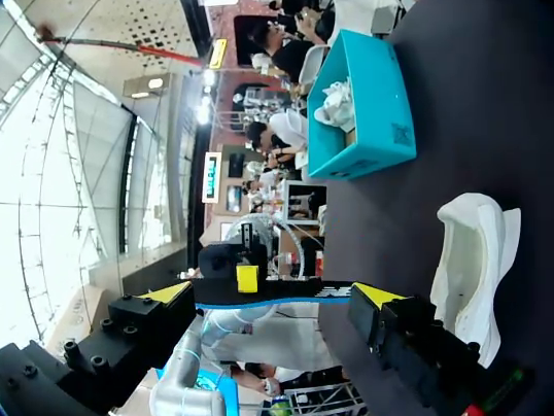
between the point at (167,109) and the point at (94,208) which is further from camera
Answer: The point at (167,109)
The point at (167,109) from the point at (220,61), distance? (Unit: meters)
Answer: ~2.28 metres
As seen in the photo, which lies farther from the camera: the point at (334,191) or the point at (376,321)?
Answer: The point at (334,191)
Depth estimate for the point at (129,146), please. (Unit: meters)
Answer: ~5.16 metres
